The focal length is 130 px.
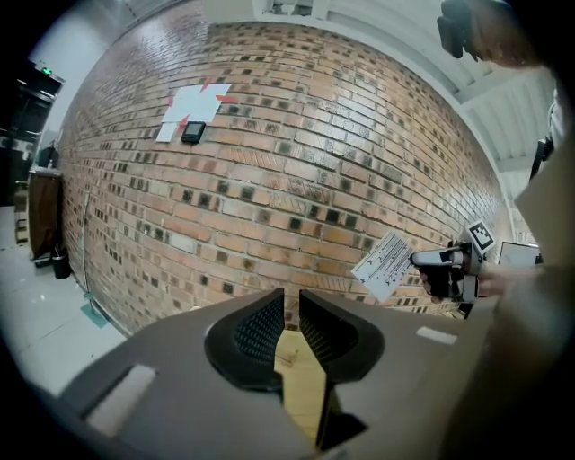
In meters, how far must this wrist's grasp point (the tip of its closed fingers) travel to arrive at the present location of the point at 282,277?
0.387

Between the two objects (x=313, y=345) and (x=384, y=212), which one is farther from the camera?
(x=384, y=212)

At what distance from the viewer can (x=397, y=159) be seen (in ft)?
1.494

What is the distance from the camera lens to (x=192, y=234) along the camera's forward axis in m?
0.442

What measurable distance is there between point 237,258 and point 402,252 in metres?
0.482

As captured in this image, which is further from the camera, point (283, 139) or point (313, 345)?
point (283, 139)

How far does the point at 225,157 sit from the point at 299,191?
292 mm

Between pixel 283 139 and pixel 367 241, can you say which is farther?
pixel 367 241

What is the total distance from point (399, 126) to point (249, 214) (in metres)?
0.786

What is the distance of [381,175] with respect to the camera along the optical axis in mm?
459

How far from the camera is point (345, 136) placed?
1.436ft

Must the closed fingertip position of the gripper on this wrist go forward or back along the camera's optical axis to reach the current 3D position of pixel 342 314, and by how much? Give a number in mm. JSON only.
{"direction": "back", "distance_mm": 47}

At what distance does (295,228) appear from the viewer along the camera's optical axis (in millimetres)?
460

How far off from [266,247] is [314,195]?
0.243 m

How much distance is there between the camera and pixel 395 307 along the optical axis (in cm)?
52.2

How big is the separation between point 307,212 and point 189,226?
43.9 cm

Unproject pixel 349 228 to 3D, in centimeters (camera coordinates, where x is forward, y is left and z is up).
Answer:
(47.0, -22.0, -0.7)

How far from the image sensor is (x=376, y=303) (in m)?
0.509

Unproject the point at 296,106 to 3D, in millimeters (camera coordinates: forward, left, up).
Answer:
(417, -28, 462)

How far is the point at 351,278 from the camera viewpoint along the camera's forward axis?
489 millimetres

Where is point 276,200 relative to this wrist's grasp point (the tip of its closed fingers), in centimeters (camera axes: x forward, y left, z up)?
(33.8, 5.0, 14.1)

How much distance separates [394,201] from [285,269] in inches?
20.40

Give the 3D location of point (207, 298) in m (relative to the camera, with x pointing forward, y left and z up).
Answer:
(0.467, 0.334, -0.295)

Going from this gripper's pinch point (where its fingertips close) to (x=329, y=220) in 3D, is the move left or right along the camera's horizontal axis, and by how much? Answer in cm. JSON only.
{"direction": "right", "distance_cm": 13.4}

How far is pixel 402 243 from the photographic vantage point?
0.781 feet
